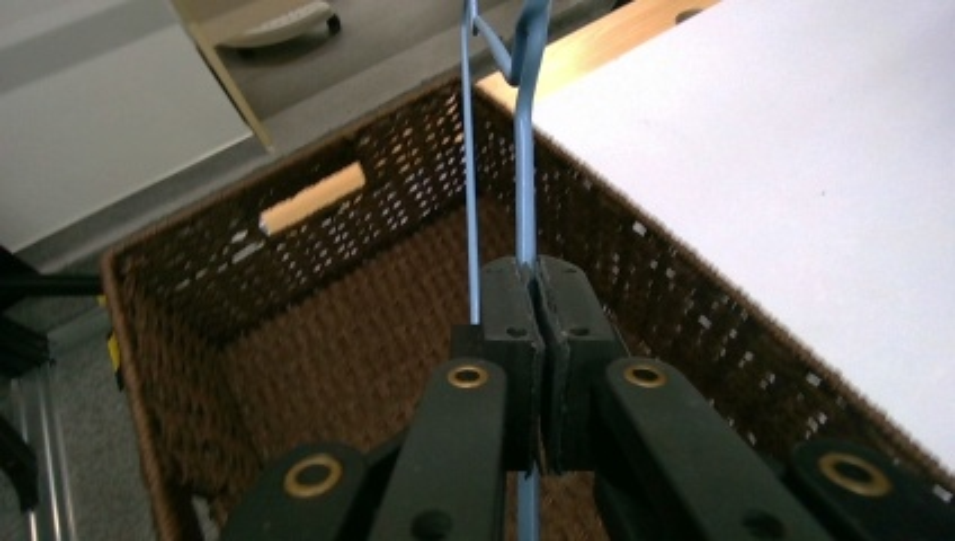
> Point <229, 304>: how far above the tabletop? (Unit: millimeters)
Point <229, 304> is 39 mm above the tabletop.
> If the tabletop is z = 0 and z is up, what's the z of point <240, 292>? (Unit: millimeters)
Measured up from the tabletop, point <240, 292> is at 43 mm.
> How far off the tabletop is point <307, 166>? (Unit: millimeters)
Measured up from the tabletop, point <307, 166> is at 113 mm.
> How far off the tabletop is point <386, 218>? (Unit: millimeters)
Measured up from the tabletop, point <386, 218> is at 32 mm.
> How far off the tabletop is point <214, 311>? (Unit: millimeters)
Measured up from the tabletop, point <214, 311> is at 40 mm.
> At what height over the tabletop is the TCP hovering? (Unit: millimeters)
The fingertips are 230 mm off the tabletop.
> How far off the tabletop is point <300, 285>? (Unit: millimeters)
Point <300, 285> is 18 mm above the tabletop.
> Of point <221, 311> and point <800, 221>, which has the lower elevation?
The one that's lower is point <800, 221>.
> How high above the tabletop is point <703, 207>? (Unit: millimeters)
Point <703, 207> is 0 mm above the tabletop.
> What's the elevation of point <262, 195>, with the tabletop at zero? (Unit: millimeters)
Relative to the tabletop, the height of point <262, 195> is 108 mm.
